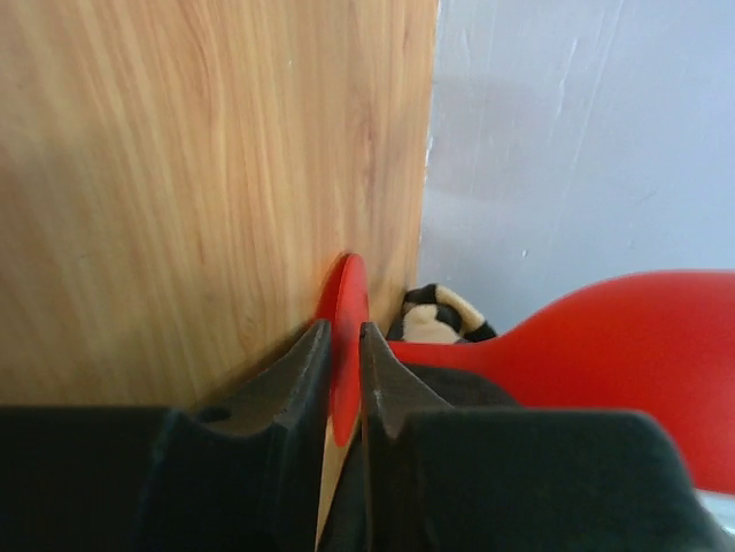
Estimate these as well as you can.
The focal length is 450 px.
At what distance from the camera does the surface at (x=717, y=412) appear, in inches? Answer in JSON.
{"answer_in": 4.8}
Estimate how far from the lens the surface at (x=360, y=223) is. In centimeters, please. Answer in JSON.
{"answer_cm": 18.6}
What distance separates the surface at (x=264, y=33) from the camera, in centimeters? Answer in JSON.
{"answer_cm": 9.1}
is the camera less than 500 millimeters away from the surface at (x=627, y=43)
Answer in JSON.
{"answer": true}
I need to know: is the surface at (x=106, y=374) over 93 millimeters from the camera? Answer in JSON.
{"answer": false}
